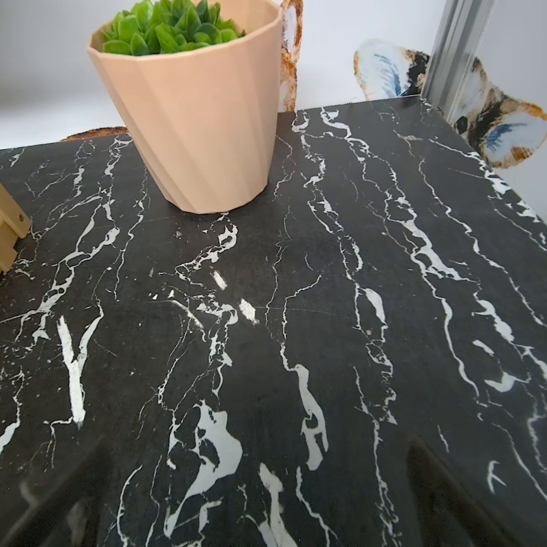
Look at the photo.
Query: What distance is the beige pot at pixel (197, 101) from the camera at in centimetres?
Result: 19.1 cm
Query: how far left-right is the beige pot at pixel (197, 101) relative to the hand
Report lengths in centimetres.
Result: 4.1 cm left
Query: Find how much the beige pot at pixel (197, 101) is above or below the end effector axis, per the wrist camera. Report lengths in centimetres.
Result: 9.4 cm up
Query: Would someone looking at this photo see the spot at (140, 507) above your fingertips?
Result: no
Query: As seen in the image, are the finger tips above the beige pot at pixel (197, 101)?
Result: no
